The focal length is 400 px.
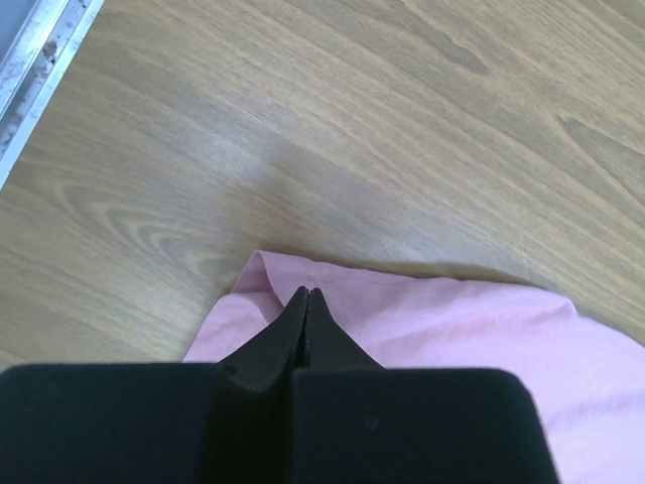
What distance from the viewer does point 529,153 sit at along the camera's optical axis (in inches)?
8.75

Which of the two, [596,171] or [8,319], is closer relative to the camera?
[8,319]

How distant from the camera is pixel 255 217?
20.6 centimetres

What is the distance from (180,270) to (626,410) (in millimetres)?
294

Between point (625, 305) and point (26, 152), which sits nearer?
point (26, 152)

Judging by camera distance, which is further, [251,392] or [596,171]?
[596,171]

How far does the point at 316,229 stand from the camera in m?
0.211

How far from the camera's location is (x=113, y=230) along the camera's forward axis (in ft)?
0.646

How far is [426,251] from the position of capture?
222 mm

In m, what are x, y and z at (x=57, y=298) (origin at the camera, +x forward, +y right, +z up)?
(0.198, -0.135, -0.026)

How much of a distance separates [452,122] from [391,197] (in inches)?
2.05

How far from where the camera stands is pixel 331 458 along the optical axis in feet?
0.095

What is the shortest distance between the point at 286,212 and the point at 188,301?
2.75 inches

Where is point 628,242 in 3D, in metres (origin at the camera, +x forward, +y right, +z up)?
(0.240, 0.186, 0.003)

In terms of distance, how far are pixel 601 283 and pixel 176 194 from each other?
0.254m

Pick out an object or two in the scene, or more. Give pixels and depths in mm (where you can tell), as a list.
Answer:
- pink hem [333,304]
- metal rail [35,72]: 198 mm

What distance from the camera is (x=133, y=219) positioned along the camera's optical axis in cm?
19.8

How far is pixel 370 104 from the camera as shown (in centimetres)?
20.6
